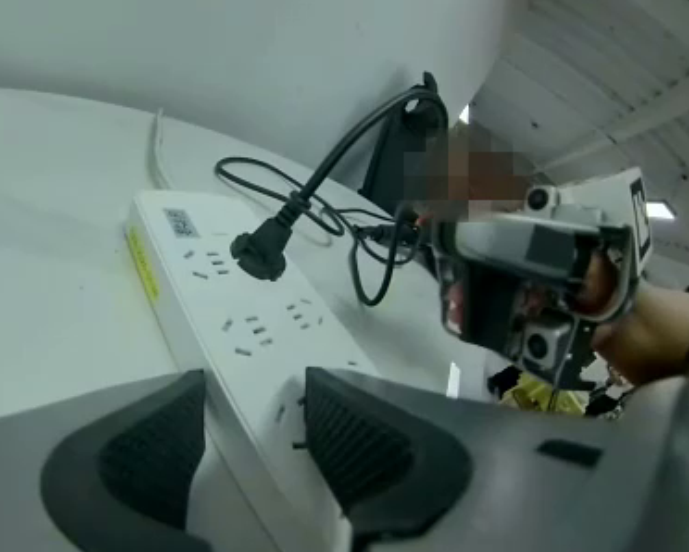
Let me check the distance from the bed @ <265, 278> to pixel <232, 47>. I can't tell, because I don't see any bed.
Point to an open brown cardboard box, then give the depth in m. There isn't an open brown cardboard box in this view.
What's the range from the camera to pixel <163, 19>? ~0.213 m
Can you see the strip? yes
